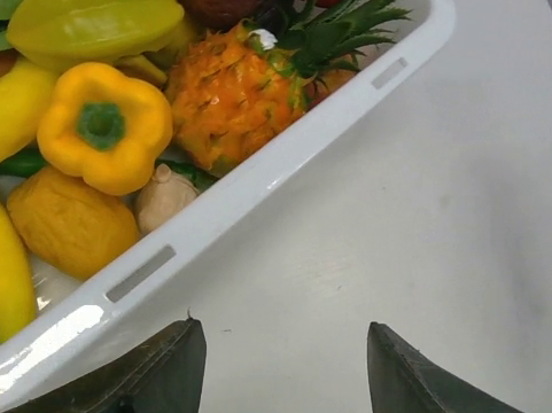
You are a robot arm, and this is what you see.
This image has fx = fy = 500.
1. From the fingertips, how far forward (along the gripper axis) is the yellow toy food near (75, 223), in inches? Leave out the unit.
5.3
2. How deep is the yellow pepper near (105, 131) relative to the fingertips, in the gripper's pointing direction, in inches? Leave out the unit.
6.6
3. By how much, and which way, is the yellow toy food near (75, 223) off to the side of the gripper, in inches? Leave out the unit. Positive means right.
-5.3
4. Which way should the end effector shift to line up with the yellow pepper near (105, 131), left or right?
left
